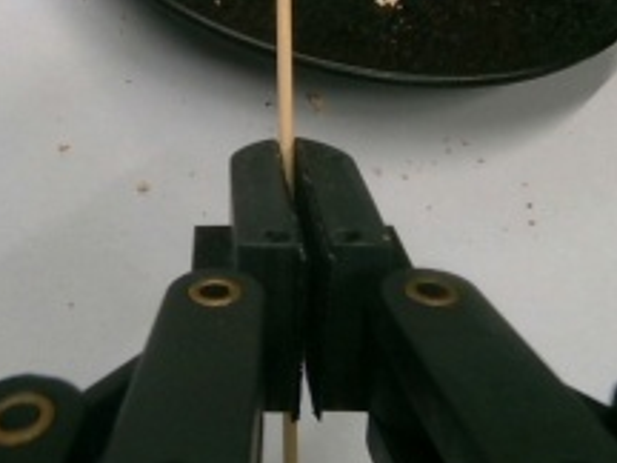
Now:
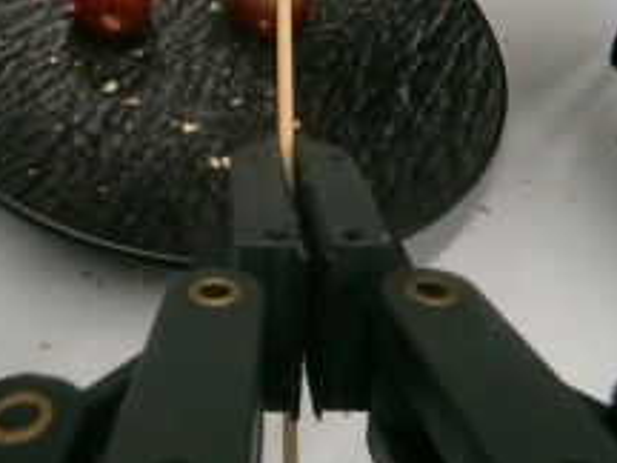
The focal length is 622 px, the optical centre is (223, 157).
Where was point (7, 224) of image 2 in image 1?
[184, 61]
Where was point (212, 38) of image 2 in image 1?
out of view
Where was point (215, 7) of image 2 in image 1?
out of view
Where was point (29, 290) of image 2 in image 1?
[218, 116]
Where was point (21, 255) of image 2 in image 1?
[204, 87]
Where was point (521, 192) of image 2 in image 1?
out of view
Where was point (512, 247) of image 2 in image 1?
out of view
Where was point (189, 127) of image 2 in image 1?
out of view
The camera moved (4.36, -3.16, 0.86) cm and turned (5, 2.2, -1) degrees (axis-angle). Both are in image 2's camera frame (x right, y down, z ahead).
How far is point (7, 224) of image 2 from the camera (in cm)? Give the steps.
In image 1: (184, 61)
Lens distortion: small
Without the rotation = (184, 61) rotated by (-5, -2.2, 1) degrees = (162, 115)
Shift in x = 162 - 7 = 155 px
Pixels from centre = 162 - 223 = -61 px
Depth = (focal length × move right - pixels from centre × move ahead) / shift = (622 × 4.36 - (-61) × 0.86) / 155 = (2711.92 - (-52.46)) / 155 = 2764.38 / 155 = 17.8 cm
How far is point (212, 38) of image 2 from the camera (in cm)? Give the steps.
In image 1: out of view, so can't triangulate
Depth by eye ≈ 22.6 cm
